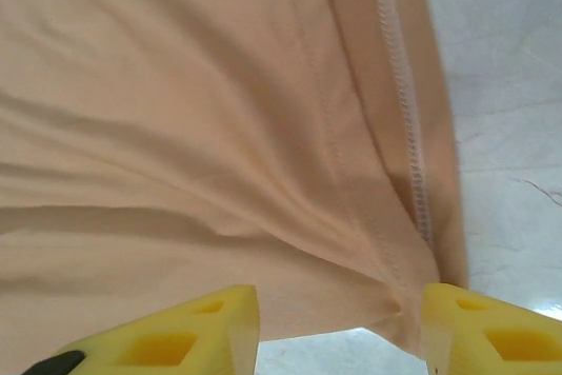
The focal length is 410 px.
Query: How much does the wrist need to advance for the fingertips to be even with the fabric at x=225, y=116 (inches)? Round it.
Result: Approx. 4 in
Query: left/right distance from the fingertips to the fabric
[inches] Round it.
Result: Left 2 in
